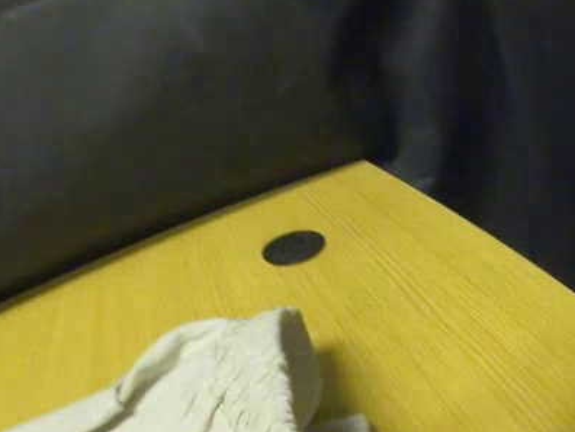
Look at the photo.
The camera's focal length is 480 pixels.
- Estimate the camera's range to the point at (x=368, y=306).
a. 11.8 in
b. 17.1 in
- a
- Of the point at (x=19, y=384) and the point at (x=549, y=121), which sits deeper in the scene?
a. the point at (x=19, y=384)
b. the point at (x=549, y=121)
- b
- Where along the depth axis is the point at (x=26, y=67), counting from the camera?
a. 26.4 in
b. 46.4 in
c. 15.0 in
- c
